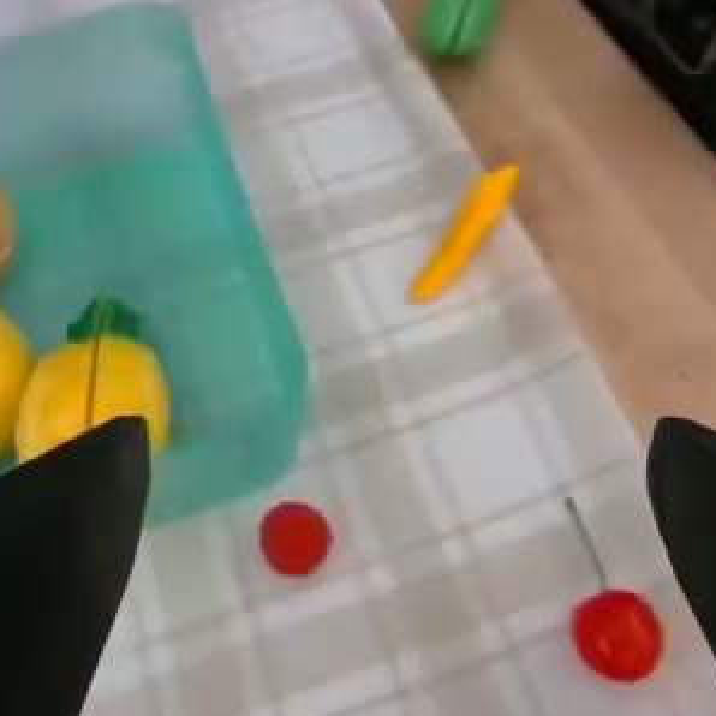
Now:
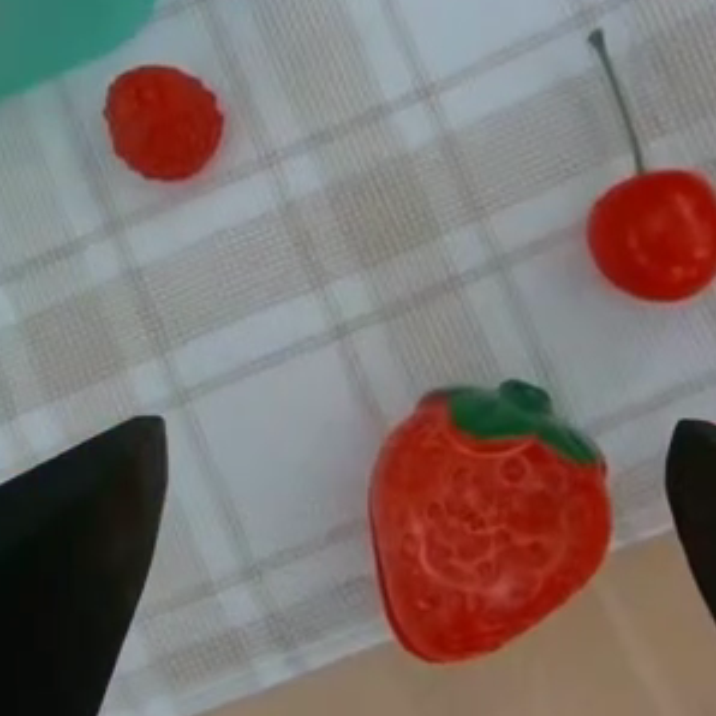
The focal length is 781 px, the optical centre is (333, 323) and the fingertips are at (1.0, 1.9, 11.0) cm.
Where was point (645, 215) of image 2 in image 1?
[609, 620]
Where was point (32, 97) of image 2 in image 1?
[207, 516]
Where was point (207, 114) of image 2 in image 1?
[324, 535]
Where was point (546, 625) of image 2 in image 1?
out of view
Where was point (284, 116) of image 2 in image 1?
[370, 538]
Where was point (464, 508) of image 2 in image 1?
out of view
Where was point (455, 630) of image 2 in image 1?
out of view
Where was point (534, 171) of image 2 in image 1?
[533, 587]
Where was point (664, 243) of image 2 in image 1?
[622, 641]
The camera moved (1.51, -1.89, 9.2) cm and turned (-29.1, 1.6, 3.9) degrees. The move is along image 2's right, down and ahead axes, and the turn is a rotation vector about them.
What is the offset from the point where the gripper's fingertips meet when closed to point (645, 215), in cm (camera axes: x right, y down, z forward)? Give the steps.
Match in image 1: (609, 620)
Lens distortion: small
With the camera's turn undone = (609, 620) rotated by (29.1, -1.6, -3.9) degrees = (576, 191)
Disparity in x = 576 - 645 = -69 px
Pixels from centre = 576 - 333 = 243 px
Depth = (focal length × move right - pixels from centre × move ahead) / disparity = (781 × 1.51 - 243 × 9.2) / (-69) = (1179.31 - 2235.6) / (-69) = -1056.29 / (-69) = 15.3 cm
Right of the camera = (x - centre x) × depth / focal length = (645 - 333) × 15.3 / 781 = 6.1 cm
Down from the camera = (y - centre y) × depth / focal length = (215 - 323) × 15.3 / 781 = -2.1 cm
From the fingertips = (right, down, depth) - fingertips = (6.1, -2.1, 15.3) - (1.0, 1.9, 11.0) = (5.1, -4.0, 4.3) cm
Between the fingers? no
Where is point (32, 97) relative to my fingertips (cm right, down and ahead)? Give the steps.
Match in image 1: (207, 516)
Lens distortion: small
With the camera's turn undone = (207, 516) rotated by (29.1, -1.6, -3.9) degrees = (183, 120)
Disparity in x = 183 - 32 = 151 px
Pixels from centre = 183 - 333 = -150 px
Depth = (focal length × move right - pixels from centre × move ahead) / disparity = (781 × 1.51 - (-150) × 9.2) / 151 = (1179.31 - (-1380)) / 151 = 2559.31 / 151 = 16.9 cm
Right of the camera = (x - centre x) × depth / focal length = (32 - 333) × 16.9 / 781 = -6.5 cm
Down from the camera = (y - centre y) × depth / focal length = (97 - 323) × 16.9 / 781 = -4.9 cm
From the fingertips = (right, down, depth) - fingertips = (-6.5, -4.9, 16.9) - (1.0, 1.9, 11.0) = (-7.5, -6.8, 5.9) cm
Between the fingers? no
